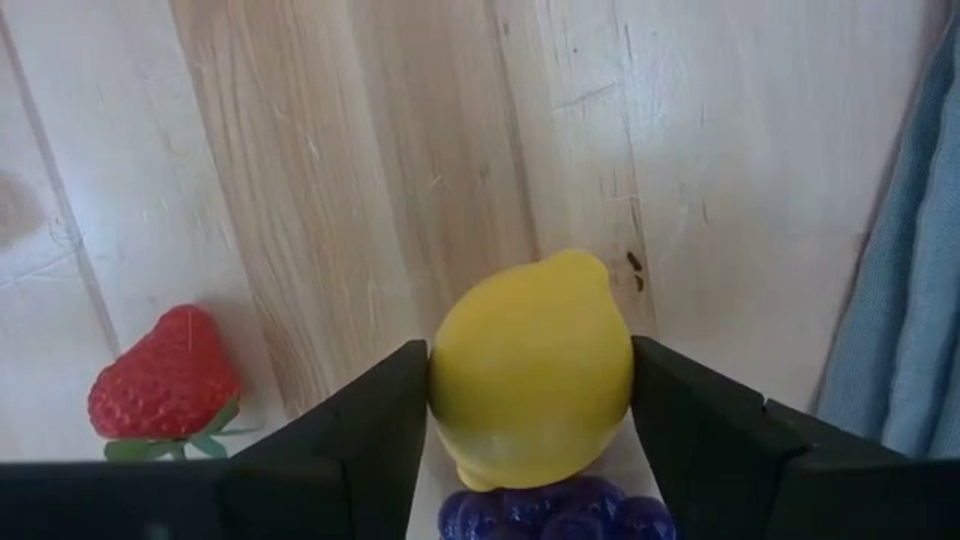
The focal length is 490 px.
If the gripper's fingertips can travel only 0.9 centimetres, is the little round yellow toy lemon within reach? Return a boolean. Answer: false
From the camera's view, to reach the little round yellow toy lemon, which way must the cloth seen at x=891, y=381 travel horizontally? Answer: left
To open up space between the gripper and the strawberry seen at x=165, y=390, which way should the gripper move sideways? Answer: right
